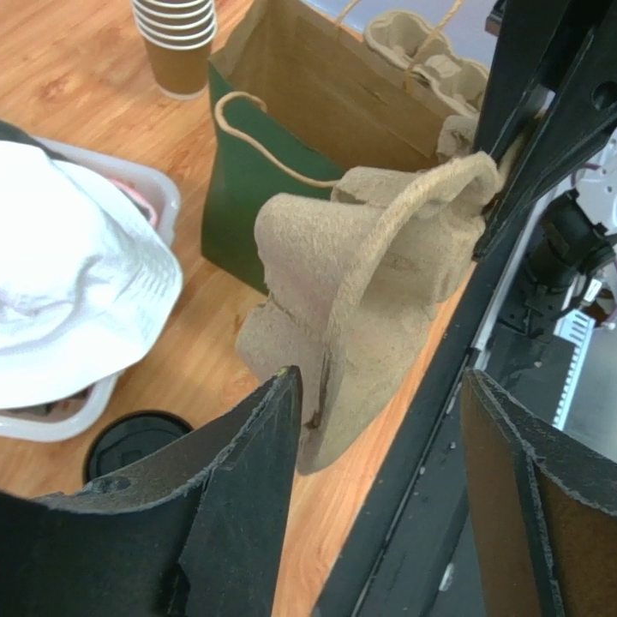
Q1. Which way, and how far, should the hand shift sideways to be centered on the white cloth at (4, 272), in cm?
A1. left by 25.4 centimeters

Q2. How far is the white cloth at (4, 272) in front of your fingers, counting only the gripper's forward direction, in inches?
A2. about 6.8 inches

